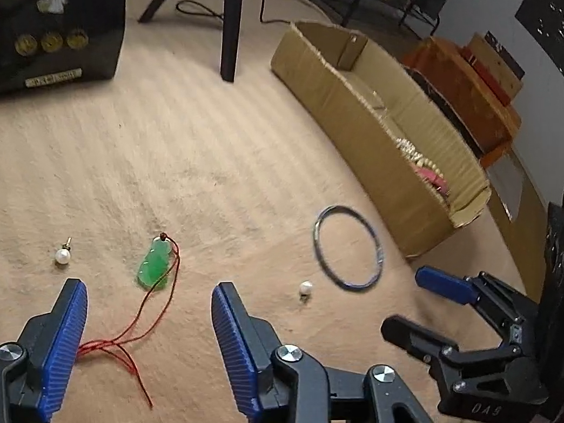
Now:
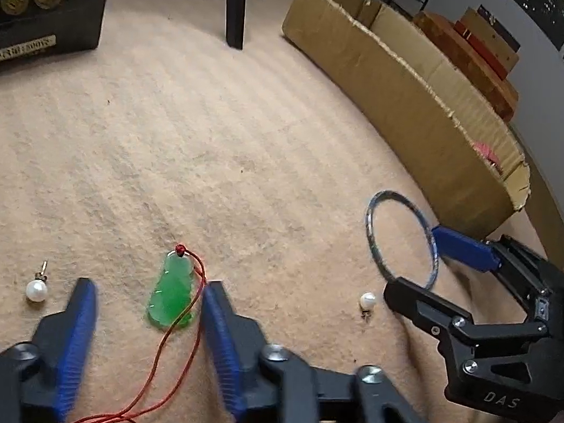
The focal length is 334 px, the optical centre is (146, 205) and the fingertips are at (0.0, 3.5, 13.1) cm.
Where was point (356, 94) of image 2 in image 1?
[326, 124]
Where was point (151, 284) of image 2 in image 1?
[141, 258]
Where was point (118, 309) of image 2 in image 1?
[117, 272]
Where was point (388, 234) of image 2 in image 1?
[334, 239]
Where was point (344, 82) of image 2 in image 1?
[317, 113]
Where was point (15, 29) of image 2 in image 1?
[50, 61]
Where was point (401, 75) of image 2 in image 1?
[361, 111]
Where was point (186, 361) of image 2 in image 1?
[161, 311]
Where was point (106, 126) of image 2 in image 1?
[117, 144]
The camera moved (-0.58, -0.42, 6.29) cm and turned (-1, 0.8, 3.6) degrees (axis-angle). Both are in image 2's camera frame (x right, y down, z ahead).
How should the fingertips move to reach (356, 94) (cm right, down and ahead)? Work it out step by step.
Match in image 1: (326, 124)
Lens distortion: too large to triangulate
Depth: about 21.9 cm
Right of the camera: about 17.0 cm
Down from the camera: about -8.9 cm
Offset = (right, down, depth) - fingertips = (17.0, -8.9, 21.9) - (0.0, 3.5, 13.1) = (17.0, -12.4, 8.8) cm
Would closing now pinch that exact spot? no
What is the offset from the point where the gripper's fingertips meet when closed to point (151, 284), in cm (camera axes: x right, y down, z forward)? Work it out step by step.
Match in image 1: (141, 258)
Lens distortion: small
With the camera's turn undone = (141, 258) rotated by (1, -0.8, -3.6) degrees = (140, 252)
Shift in y = 252 - 284 = -32 px
Pixels from centre = 252 - 205 = 47 px
Depth = (focal length * move down - pixels from centre * move ahead) / shift = (334 * (-0.42) - 47 * 6.29) / (-32) = (-140.28 - 295.63) / (-32) = -435.91 / (-32) = 13.6 cm
Right of the camera = (x - centre x) * depth / focal length = (151 - 146) * 13.6 / 334 = 0.2 cm
Down from the camera = (y - centre y) * depth / focal length = (284 - 205) * 13.6 / 334 = 3.2 cm
Offset = (right, down, depth) - fingertips = (0.2, 3.2, 13.6) - (0.0, 3.5, 13.1) = (0.2, -0.3, 0.5) cm
Would closing now pinch that exact spot? maybe
